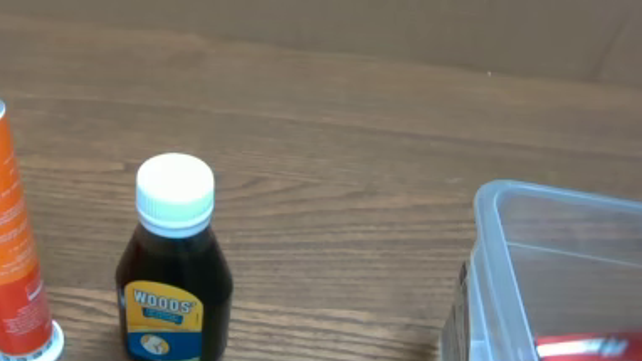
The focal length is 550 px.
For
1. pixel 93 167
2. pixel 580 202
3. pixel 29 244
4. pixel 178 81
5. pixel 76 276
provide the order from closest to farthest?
pixel 29 244 → pixel 580 202 → pixel 76 276 → pixel 93 167 → pixel 178 81

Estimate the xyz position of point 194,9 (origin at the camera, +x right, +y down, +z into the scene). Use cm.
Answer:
(-13.3, -17.9, 56.8)

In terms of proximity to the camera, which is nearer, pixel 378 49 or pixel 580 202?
pixel 580 202

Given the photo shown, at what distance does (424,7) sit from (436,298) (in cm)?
35.2

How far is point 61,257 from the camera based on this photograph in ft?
0.998

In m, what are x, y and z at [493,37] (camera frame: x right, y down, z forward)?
(0.181, -0.151, 0.606)

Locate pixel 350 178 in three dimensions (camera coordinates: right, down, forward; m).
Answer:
(0.021, -0.001, 0.419)

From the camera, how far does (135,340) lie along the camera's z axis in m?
0.242

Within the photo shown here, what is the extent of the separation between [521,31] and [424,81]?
120 millimetres

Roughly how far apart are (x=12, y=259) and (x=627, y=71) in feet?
2.130

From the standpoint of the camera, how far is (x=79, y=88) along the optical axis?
1.504 ft

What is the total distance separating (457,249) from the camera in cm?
37.3

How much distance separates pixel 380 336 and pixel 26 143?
287 mm

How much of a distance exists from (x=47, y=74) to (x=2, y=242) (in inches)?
12.70

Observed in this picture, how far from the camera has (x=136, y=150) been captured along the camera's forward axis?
401 mm

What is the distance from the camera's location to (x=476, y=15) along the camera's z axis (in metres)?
0.589

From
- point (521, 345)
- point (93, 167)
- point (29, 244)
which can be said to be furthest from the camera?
point (93, 167)

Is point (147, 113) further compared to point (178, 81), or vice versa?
point (178, 81)

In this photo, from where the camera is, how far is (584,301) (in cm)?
28.8

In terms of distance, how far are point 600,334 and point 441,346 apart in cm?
7.8

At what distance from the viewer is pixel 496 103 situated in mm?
567

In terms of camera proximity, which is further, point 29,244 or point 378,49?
point 378,49

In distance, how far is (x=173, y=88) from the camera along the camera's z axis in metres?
0.485
